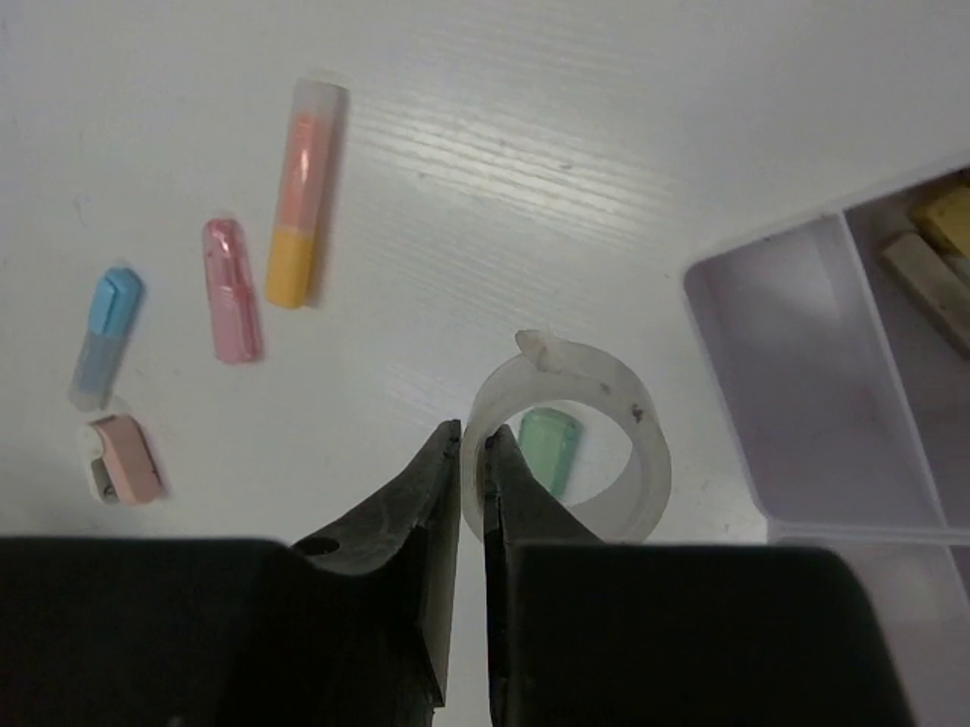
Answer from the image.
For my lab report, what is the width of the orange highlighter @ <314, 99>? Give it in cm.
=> 2.2
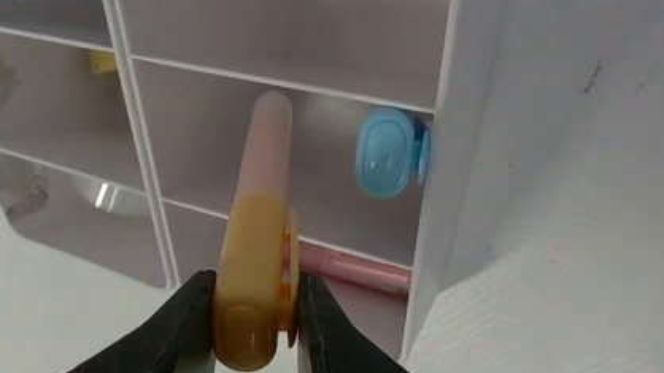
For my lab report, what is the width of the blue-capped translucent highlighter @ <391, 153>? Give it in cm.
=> 1.9
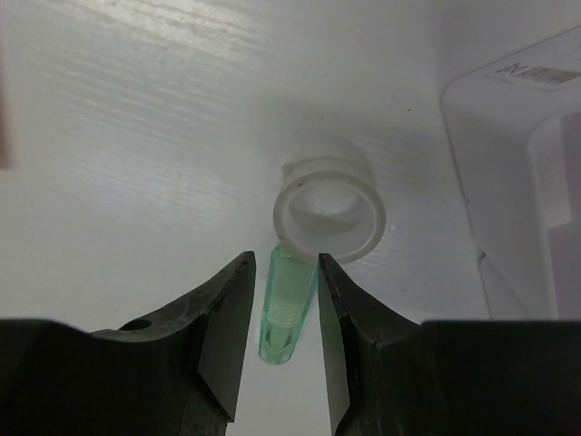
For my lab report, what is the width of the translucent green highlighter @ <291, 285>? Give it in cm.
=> 2.4
